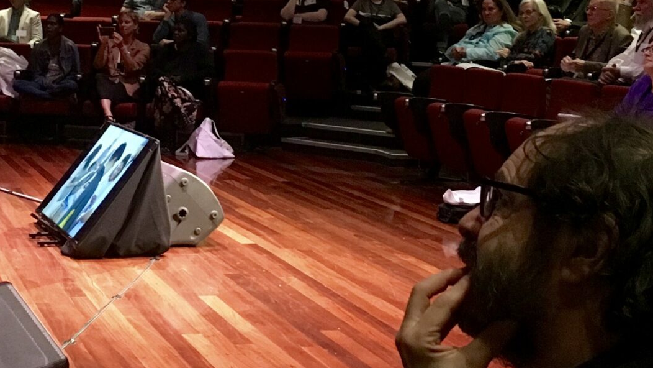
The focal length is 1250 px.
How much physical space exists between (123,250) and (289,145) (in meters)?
4.37

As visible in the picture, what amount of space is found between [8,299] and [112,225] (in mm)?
2040

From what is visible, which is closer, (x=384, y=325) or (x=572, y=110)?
(x=572, y=110)

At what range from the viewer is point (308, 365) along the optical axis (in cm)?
345

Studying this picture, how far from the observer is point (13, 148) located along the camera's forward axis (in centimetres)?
886

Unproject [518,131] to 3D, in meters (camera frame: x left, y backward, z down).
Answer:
(-0.95, -6.35, -0.26)

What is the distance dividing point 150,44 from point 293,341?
19.5 ft

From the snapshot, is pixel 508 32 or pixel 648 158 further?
pixel 508 32

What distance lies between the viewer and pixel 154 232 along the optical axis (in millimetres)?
4972

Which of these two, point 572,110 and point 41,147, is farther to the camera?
point 41,147

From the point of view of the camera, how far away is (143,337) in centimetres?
371

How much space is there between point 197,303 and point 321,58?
5378 mm

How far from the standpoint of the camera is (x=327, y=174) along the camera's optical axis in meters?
7.85

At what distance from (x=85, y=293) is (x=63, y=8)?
21.6 feet

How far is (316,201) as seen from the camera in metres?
6.68

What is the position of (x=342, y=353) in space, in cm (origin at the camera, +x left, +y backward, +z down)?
(-4, -360, 48)

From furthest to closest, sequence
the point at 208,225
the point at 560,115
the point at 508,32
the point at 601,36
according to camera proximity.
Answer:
the point at 508,32 > the point at 601,36 > the point at 208,225 > the point at 560,115

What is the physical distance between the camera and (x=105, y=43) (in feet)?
29.6

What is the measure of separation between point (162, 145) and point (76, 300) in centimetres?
473

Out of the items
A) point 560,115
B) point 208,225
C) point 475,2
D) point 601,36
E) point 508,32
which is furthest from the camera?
point 475,2

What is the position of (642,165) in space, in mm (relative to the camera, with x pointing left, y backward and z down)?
(-253, -1036, -16)

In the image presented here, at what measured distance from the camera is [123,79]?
8980mm

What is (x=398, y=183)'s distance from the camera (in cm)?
758
